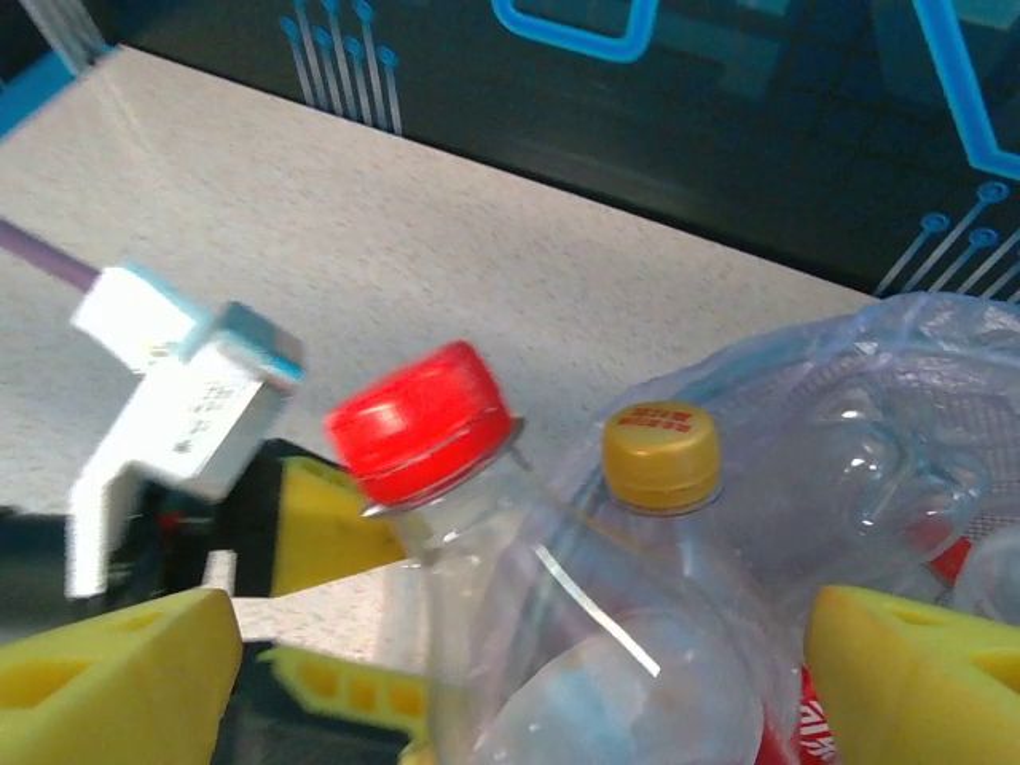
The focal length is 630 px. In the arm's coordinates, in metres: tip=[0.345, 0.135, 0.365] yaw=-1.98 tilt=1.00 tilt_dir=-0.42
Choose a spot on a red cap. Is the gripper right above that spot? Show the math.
Red cap: at (408, 434)
Where the gripper would land: (517, 648)
Gap right in the picture ≈ -0.018 m
Gap up in the picture ≈ 0.028 m
Picture right, in the arm's axes = (cos(yaw), sin(yaw)) = (cos(-1.98), sin(-1.98)) = (-0.398, -0.917)
Picture up, in the arm's axes = (-sin(yaw), cos(yaw)) = (0.917, -0.398)
Move = gap right · picture right + gap up · picture up = -0.018 · (-0.398, -0.917) + 0.028 · (0.917, -0.398) = (0.033, 0.005) m
New position = tip + move = (0.345, 0.135) + (0.033, 0.005) = (0.378, 0.140) m
Length of the move = √(0.033² + 0.005²) = 0.033 m
Lined up (within 0.02 m)? 0.033 ≥ 0.02, so no
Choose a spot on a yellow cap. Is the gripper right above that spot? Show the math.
Yellow cap: at (660, 445)
Where the gripper would land: (517, 648)
Gap right in the picture ≈ 0.037 m
Gap up in the picture ≈ 0.050 m
Picture right, in the arm's axes = (cos(yaw), sin(yaw)) = (cos(-1.98), sin(-1.98)) = (-0.398, -0.917)
Picture up, in the arm's axes = (-sin(yaw), cos(yaw)) = (0.917, -0.398)
Move = gap right · picture right + gap up · picture up = 0.037 · (-0.398, -0.917) + 0.050 · (0.917, -0.398) = (0.031, -0.054) m
New position = tip + move = (0.345, 0.135) + (0.031, -0.054) = (0.376, 0.081) m
Length of the move = √(0.031² + (-0.054)²) = 0.062 m
Lined up (within 0.02 m)? 0.062 ≥ 0.02, so no
